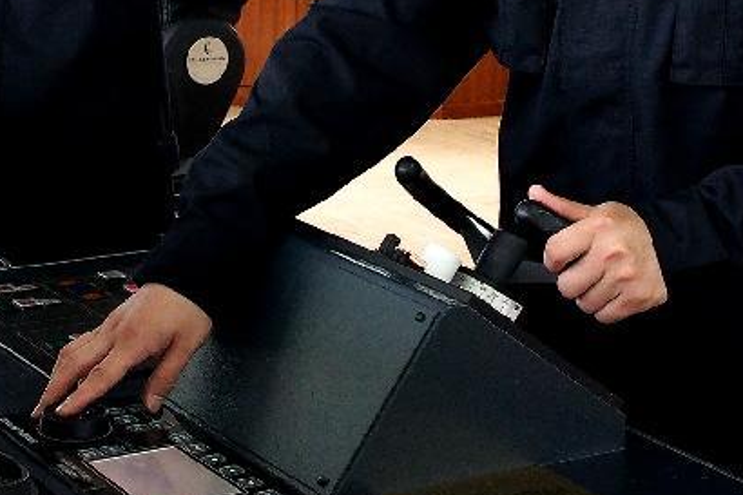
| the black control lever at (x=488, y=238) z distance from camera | 2.5 m |
